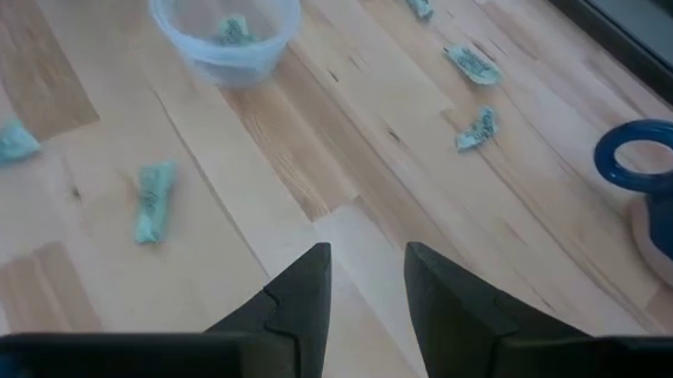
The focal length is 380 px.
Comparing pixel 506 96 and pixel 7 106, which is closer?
pixel 7 106

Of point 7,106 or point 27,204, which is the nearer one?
point 27,204

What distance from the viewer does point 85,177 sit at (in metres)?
0.253

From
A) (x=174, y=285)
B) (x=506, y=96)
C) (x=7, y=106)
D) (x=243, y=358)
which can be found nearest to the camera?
(x=243, y=358)

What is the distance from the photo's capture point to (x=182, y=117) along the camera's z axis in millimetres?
289

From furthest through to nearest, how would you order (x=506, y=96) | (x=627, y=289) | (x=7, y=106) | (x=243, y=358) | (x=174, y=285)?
(x=506, y=96)
(x=627, y=289)
(x=7, y=106)
(x=174, y=285)
(x=243, y=358)

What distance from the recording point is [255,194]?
0.889 ft

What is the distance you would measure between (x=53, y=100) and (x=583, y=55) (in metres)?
0.504

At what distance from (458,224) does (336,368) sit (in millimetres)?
137

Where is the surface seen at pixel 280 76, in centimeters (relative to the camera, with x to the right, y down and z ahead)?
(-4.8, -9.5, 32.5)

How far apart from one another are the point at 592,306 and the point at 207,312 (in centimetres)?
27.2

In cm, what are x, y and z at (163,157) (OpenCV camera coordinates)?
(-12.3, -2.2, 27.0)

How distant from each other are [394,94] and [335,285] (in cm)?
17.9

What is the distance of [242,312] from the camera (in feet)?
0.214

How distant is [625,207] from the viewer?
33.0 centimetres

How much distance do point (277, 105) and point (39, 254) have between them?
190 millimetres

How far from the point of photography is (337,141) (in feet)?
1.000

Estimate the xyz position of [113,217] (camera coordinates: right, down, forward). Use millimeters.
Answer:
(-144, 19, 244)

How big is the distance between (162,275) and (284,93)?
0.557ft

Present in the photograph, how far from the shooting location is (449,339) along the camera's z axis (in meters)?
0.076

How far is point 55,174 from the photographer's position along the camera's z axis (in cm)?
25.0

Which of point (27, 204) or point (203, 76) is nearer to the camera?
point (27, 204)

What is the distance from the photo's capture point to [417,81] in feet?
1.158
